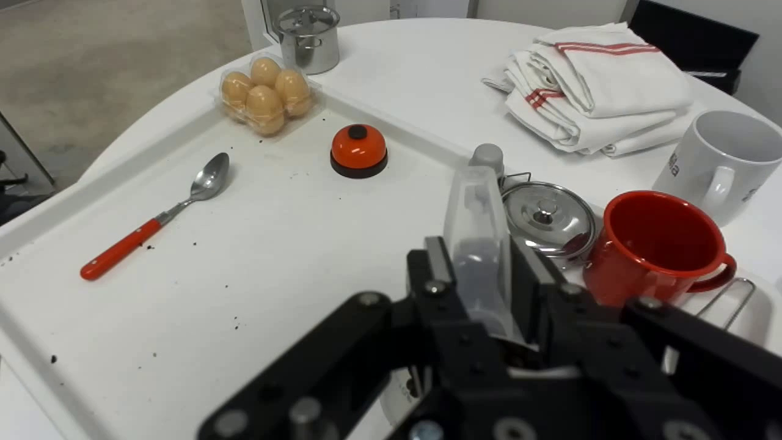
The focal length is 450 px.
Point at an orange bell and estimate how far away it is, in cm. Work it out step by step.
Location: (358, 150)
Endpoints: (330, 151), (387, 151)
Size in pixels = 387 - 330 = 57 px
Physical size: about 6.5 cm
Distance from the camera = focal length * physical size / size in pixels = 450 * 6.5 / 57 = 51.3 cm
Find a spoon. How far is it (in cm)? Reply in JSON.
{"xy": [155, 216], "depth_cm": 49.7}
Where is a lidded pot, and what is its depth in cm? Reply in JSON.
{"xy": [548, 220], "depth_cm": 42.8}
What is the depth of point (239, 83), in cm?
54.5
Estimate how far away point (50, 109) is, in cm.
200.0
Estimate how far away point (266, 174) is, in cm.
53.7
